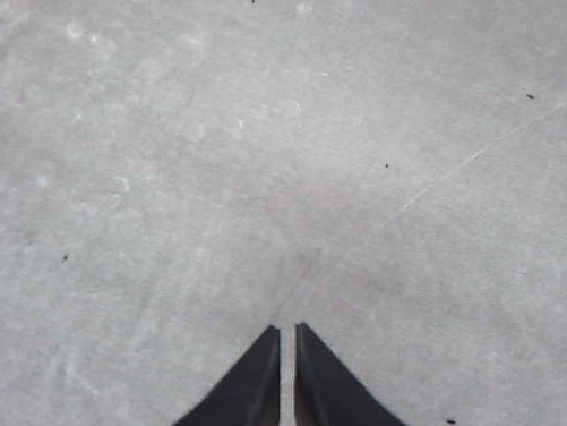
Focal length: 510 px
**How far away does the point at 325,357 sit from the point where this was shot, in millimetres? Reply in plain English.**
From the viewpoint of this photo, the point at 325,357 is 106 mm away.

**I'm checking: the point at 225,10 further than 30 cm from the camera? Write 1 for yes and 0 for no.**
1

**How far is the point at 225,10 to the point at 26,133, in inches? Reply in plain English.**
A string stretched from the point at 225,10 to the point at 26,133 would measure 6.8 in.

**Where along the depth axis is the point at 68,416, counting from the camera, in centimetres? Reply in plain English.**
Seen from the camera, the point at 68,416 lies at a depth of 28.0 cm.

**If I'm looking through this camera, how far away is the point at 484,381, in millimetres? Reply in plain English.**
The camera is separated from the point at 484,381 by 304 mm.

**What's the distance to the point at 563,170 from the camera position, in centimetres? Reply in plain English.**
Looking through the camera, the point at 563,170 is about 36.6 cm away.

